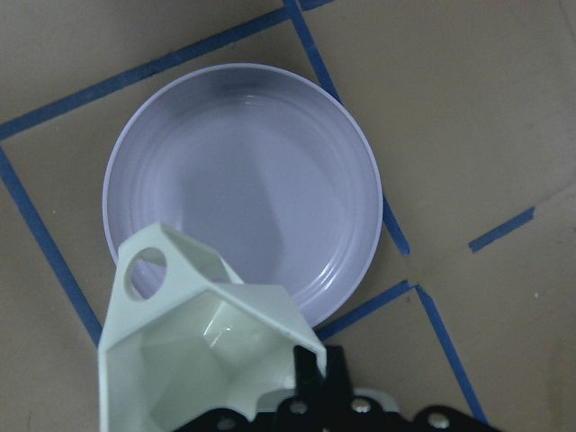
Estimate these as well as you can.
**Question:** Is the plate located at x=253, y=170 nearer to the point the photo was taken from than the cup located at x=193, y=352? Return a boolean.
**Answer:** False

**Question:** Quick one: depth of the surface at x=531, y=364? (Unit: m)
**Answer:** Close to 0.371 meters.

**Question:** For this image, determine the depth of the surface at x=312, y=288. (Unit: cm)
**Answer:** Somewhere near 32.5 centimeters.

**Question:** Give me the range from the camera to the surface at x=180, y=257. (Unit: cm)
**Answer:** The depth is 19.8 centimeters.

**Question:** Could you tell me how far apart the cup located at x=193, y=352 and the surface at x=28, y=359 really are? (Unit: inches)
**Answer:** ~6.4 inches

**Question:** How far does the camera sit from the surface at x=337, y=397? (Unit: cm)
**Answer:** Estimated at 12.0 centimeters.

